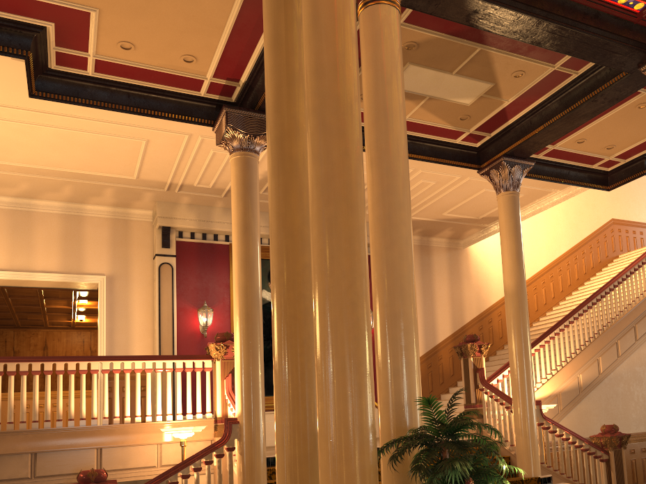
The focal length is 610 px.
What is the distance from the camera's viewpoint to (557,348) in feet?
35.6

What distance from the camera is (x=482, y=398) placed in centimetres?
974

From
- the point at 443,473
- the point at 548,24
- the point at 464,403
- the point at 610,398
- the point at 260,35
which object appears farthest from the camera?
the point at 610,398

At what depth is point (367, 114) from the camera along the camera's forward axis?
515 centimetres

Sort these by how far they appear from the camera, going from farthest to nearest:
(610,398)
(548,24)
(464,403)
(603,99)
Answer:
1. (610,398)
2. (464,403)
3. (603,99)
4. (548,24)

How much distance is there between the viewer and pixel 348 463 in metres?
3.25

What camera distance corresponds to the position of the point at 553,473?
8.55m

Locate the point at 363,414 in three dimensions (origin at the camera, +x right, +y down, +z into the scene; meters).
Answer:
(0.24, 0.98, 3.36)

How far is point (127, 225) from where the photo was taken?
12.5 m

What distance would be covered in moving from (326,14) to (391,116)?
1.20 meters

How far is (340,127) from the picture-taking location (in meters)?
3.83

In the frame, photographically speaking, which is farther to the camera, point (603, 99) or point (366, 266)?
point (603, 99)

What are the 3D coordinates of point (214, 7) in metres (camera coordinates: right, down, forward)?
(-1.11, -2.32, 6.78)

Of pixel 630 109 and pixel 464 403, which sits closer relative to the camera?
pixel 630 109

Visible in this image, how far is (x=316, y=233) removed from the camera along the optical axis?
3708mm

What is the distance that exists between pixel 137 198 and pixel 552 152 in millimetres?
7521

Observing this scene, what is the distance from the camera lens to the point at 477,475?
361 cm

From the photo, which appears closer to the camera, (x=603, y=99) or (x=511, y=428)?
(x=603, y=99)

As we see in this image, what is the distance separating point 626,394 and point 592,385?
3.09 ft

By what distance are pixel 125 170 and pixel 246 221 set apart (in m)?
3.89

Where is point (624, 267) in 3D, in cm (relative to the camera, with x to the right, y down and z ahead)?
(809, 62, 1572)

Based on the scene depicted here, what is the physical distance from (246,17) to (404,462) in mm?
4946

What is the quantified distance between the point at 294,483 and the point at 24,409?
4943mm
